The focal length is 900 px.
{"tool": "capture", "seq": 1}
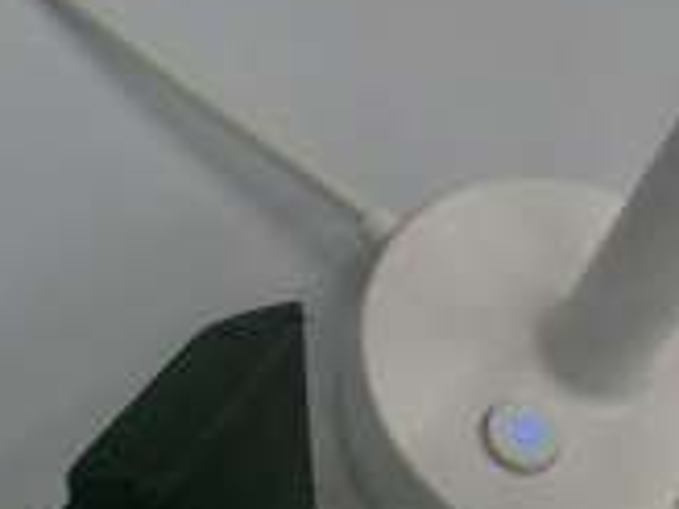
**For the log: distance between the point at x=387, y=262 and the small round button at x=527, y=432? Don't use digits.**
Five centimetres.

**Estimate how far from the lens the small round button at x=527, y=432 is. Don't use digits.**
Seventeen centimetres.

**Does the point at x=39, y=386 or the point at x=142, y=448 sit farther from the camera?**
The point at x=39, y=386.

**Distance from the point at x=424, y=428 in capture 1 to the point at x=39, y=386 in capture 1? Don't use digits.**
Eight centimetres.

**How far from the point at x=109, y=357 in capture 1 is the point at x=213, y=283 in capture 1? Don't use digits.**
Three centimetres.

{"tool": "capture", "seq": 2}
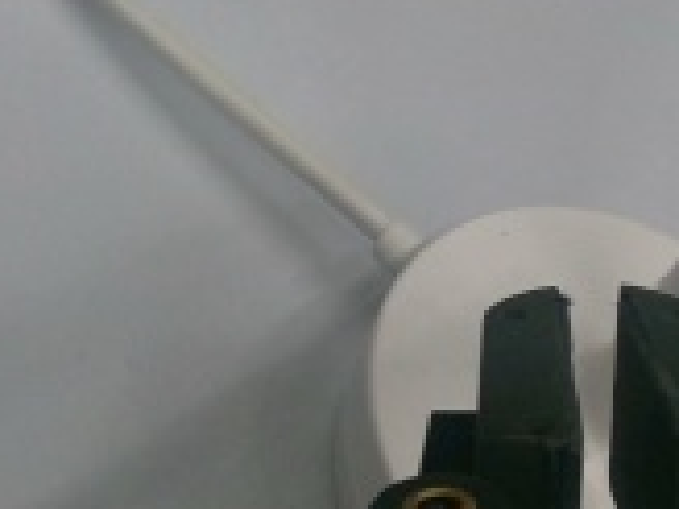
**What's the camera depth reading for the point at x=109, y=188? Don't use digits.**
Twenty-one centimetres.

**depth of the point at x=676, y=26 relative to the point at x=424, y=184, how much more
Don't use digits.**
Seven centimetres.

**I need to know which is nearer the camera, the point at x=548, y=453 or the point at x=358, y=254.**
The point at x=548, y=453.

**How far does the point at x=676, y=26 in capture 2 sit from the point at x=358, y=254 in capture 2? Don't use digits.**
Seventeen centimetres.

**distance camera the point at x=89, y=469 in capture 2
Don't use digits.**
Seventeen centimetres.

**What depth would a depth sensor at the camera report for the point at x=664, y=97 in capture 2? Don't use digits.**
Twenty-eight centimetres.

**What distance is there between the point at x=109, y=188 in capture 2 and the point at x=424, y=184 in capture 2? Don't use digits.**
Seven centimetres.

